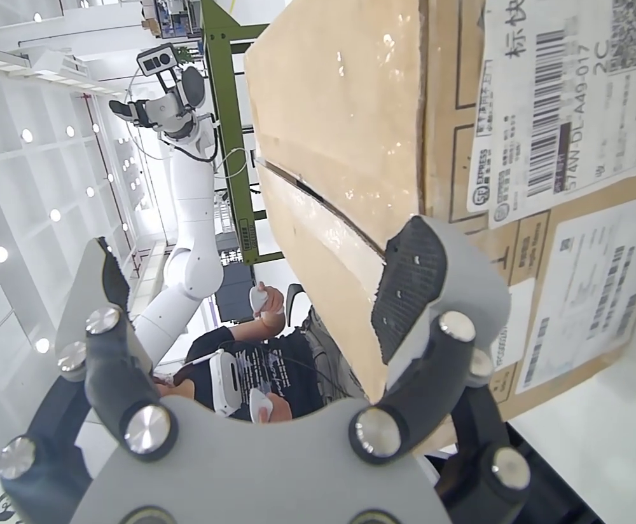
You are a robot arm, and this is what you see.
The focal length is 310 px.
The z-distance from the camera to point (109,178) is 6187 millimetres.
Point (93,389) and point (233,73) differ in depth, and the closer of them is point (93,389).
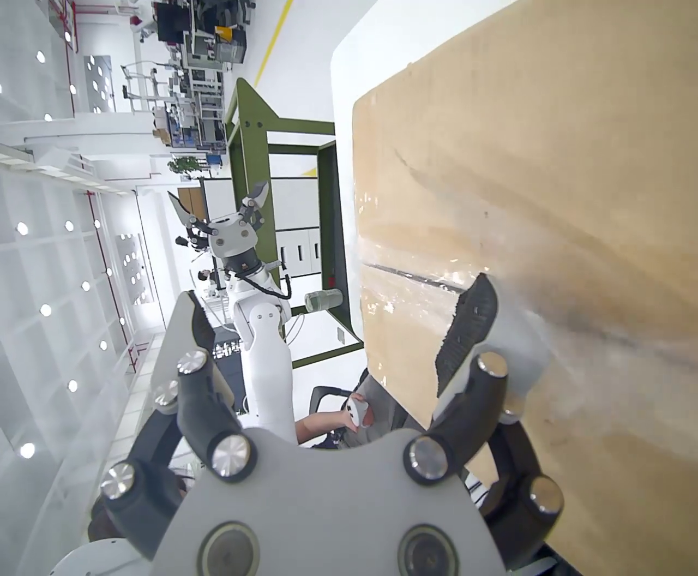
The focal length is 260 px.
The z-distance from the camera to point (523,95) is 94 millimetres.
Point (214,137) and point (304,85) differ in depth, and the closer of them is point (304,85).
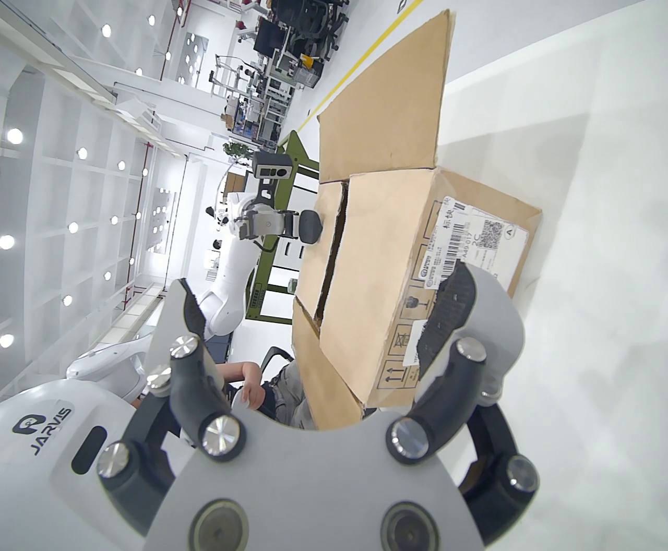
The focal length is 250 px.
The z-distance from the camera to point (202,107) is 5101 millimetres.
Point (473,52) and point (356,321) differ in depth, and the closer of them is point (356,321).
